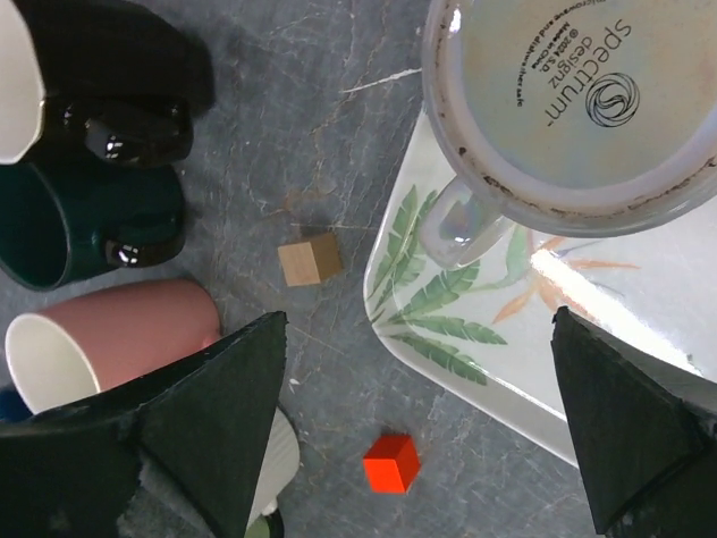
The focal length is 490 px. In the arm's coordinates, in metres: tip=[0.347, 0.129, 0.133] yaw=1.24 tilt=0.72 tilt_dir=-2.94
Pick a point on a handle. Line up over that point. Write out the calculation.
Handle: pixel (464, 225)
Where the gripper would land: (514, 241)
Error right in the picture ≈ 0.005 m (measured parallel to the ground, though from here the point appears left of the landing spot)
Error up in the picture ≈ 0.025 m
Picture right, in the arm's axes = (cos(yaw), sin(yaw)) = (cos(1.24), sin(1.24)) = (0.325, 0.946)
Picture up, in the arm's axes = (-sin(yaw), cos(yaw)) = (-0.946, 0.325)
Move = error right × picture right + error up × picture up = 0.005 × (0.325, 0.946) + 0.025 × (-0.946, 0.325) = (-0.022, 0.013) m
Goal = tip + move = (0.347, 0.129) + (-0.022, 0.013) = (0.325, 0.142) m
Length of the move = √((-0.022)² + 0.013²) = 0.026 m
Lined up already (within 0.02 m)? 0.026 ≥ 0.02, so no
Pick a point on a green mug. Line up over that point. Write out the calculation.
Green mug: pixel (77, 217)
Where the gripper would land: (514, 241)
Error right in the picture ≈ -0.225 m
Error up in the picture ≈ 0.009 m
Picture right, in the arm's axes = (cos(yaw), sin(yaw)) = (cos(1.24), sin(1.24)) = (0.325, 0.946)
Picture up, in the arm's axes = (-sin(yaw), cos(yaw)) = (-0.946, 0.325)
Move = error right × picture right + error up × picture up = -0.225 × (0.325, 0.946) + 0.009 × (-0.946, 0.325) = (-0.082, -0.210) m
Goal = tip + move = (0.347, 0.129) + (-0.082, -0.210) = (0.265, -0.081) m
Length of the move = √((-0.082)² + (-0.210)²) = 0.225 m
Lined up already (within 0.02 m)? 0.225 ≥ 0.02, so no
